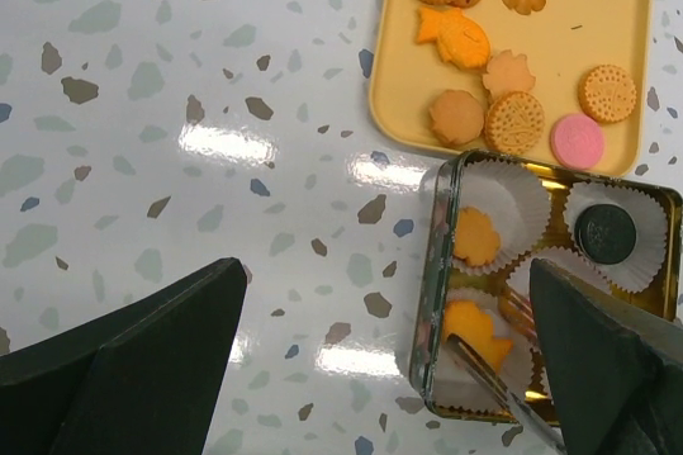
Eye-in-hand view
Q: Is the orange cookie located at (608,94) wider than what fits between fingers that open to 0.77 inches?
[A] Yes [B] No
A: A
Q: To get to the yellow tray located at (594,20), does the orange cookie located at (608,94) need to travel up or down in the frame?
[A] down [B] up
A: B
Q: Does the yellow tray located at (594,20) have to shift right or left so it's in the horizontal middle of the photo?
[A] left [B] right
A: A
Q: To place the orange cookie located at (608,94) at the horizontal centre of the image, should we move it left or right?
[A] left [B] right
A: A
